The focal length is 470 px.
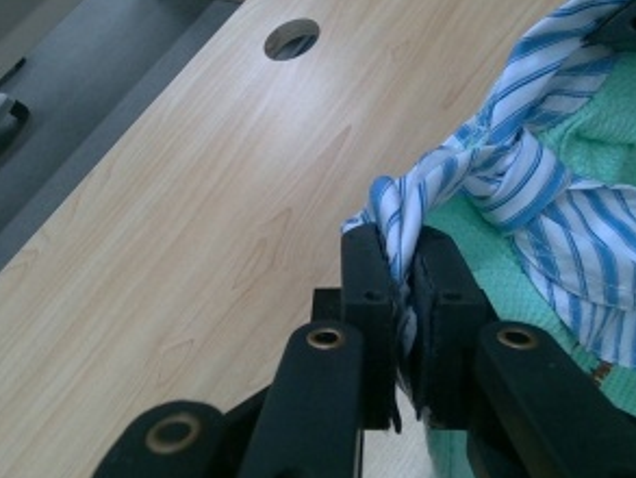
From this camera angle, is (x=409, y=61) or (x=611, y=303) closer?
(x=611, y=303)

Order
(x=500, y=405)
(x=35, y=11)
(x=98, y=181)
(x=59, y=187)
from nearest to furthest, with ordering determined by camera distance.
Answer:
(x=500, y=405)
(x=98, y=181)
(x=35, y=11)
(x=59, y=187)

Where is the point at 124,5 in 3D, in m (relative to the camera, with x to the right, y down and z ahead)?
(-0.667, -0.811, 1.649)

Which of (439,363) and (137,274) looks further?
(137,274)

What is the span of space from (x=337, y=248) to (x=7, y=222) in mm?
1320

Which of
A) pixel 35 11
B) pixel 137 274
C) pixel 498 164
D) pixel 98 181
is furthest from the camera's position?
pixel 35 11

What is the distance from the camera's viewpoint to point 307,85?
1.151ft

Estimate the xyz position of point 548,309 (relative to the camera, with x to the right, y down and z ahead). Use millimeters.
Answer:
(57, 17, 113)

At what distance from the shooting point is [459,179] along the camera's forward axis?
9.5cm

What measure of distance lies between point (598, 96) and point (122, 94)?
4.814ft

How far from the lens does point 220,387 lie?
258mm

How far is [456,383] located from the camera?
0.07 m

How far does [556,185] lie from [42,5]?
1315 millimetres

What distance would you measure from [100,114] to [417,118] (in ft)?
4.29

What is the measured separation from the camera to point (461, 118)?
0.29m

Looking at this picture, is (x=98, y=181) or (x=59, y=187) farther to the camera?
(x=59, y=187)

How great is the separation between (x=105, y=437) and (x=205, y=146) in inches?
8.00

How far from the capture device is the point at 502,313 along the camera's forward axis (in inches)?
4.38

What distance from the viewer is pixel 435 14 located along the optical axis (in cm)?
34.2

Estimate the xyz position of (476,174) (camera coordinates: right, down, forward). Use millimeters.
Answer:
(34, -14, 99)

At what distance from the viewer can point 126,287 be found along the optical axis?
31.5cm

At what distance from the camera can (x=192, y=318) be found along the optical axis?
0.29 meters

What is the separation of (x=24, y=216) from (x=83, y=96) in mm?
417
